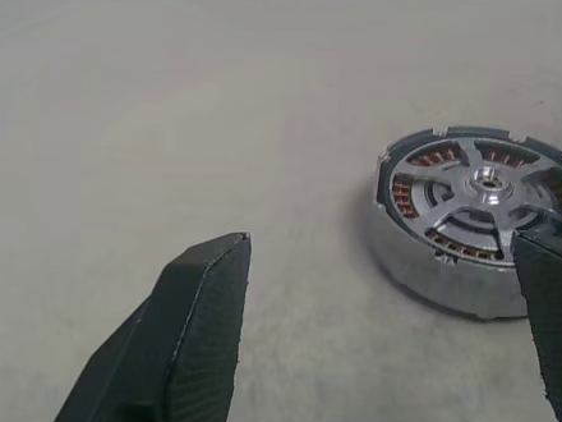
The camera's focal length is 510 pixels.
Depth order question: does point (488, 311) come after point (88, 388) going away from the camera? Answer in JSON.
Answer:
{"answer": true}
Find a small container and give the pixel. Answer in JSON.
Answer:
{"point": null}
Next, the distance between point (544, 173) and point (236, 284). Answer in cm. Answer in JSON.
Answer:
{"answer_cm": 15.4}
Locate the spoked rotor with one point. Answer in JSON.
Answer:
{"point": [480, 184]}
